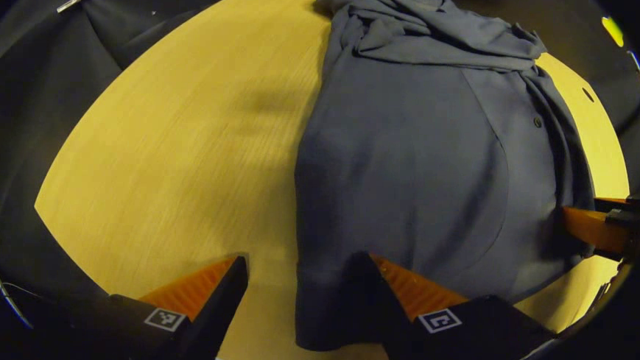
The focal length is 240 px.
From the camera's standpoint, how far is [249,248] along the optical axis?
14.2 centimetres

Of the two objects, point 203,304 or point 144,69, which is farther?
point 144,69

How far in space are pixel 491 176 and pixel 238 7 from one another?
1.688 ft

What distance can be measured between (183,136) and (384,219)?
18.1 cm

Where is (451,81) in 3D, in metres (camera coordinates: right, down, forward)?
(0.144, -0.115, 0.203)

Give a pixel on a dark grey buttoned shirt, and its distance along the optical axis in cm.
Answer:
[423, 144], 17.0 cm

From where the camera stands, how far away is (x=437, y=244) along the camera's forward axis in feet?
0.461

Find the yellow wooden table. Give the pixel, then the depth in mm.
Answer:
(181, 144), 176 mm

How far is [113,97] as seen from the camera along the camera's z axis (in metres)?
0.214

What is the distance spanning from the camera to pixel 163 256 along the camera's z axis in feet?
0.440

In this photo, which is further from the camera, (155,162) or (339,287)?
(155,162)

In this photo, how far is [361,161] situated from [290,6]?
14.61 inches

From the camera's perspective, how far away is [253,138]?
7.03 inches

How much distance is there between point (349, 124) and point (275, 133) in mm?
59

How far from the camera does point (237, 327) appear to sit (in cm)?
11.7

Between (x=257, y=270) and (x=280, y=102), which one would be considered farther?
(x=280, y=102)

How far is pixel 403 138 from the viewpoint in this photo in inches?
6.79

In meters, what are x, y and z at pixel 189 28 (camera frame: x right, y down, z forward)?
(-0.234, -0.310, 0.294)

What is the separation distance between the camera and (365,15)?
21.7 cm
